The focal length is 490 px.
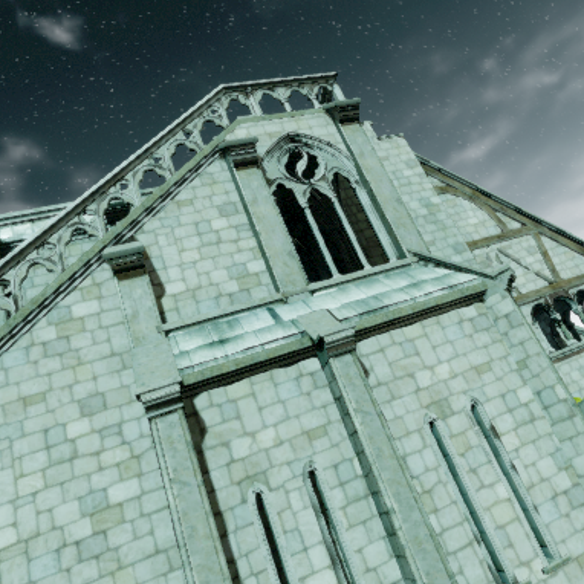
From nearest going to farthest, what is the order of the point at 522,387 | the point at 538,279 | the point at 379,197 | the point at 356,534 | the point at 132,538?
1. the point at 356,534
2. the point at 132,538
3. the point at 522,387
4. the point at 379,197
5. the point at 538,279

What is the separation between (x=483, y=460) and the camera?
349 inches

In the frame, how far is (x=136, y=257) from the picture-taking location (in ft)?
33.3

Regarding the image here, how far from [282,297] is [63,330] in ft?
14.2

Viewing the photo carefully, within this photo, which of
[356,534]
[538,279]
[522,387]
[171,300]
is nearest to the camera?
[356,534]

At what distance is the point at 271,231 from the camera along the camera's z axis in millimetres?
11241

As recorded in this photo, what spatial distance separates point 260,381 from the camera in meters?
9.05

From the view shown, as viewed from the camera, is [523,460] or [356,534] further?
[523,460]

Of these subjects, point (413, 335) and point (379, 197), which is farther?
point (379, 197)

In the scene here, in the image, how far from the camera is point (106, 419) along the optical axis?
9425 millimetres

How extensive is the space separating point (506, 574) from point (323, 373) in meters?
4.56

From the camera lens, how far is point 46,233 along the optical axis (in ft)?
35.5

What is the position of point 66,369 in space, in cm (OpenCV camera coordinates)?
(-422, 144, 975)

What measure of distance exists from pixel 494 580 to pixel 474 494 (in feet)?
4.30

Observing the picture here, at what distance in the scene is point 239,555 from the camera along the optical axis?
780 cm

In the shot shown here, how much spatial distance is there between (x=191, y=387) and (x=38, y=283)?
6.71m

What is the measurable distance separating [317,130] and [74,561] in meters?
10.8

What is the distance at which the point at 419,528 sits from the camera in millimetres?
7728

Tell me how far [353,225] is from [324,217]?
0.95m

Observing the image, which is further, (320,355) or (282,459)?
(320,355)

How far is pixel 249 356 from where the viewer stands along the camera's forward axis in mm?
9013

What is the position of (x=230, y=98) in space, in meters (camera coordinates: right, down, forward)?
(-1.65, -5.32, 13.43)

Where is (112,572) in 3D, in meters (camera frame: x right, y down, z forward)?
(-2.87, 4.53, 8.39)
